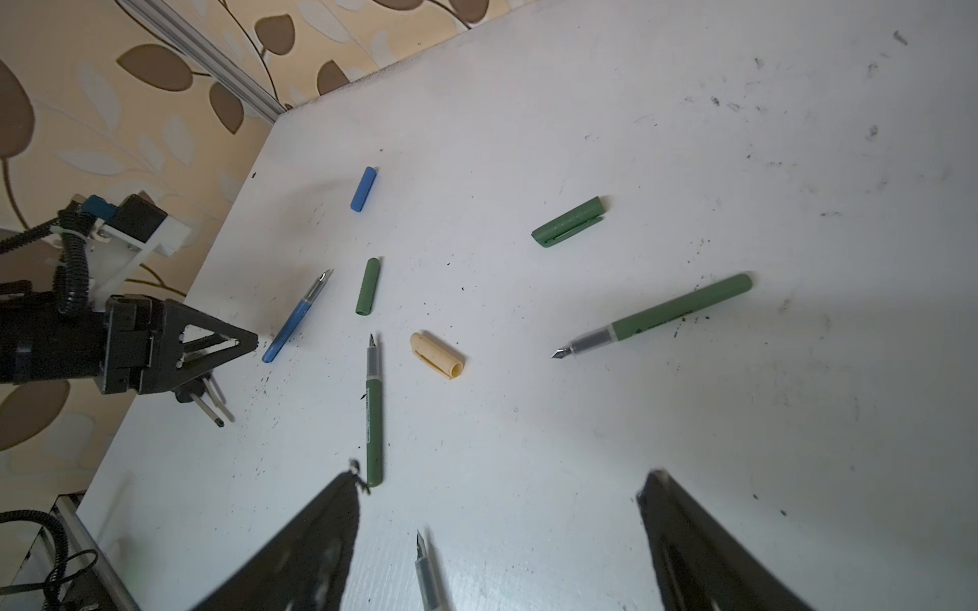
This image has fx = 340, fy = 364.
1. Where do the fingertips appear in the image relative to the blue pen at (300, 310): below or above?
below
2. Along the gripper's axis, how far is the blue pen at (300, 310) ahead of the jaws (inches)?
roughly 11.4 in
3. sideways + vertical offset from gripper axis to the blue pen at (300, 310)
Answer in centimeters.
left 22.9 cm, down 10.5 cm
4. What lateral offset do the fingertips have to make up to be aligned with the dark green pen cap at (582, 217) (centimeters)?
right 6.5 cm
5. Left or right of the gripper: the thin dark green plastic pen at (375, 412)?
left
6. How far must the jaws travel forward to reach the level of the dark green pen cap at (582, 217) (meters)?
roughly 0.197 m
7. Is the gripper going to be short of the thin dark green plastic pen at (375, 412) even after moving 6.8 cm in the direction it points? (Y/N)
Y
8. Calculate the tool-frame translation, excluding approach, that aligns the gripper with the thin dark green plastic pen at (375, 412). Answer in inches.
left 4.1 in, down 4.9 in
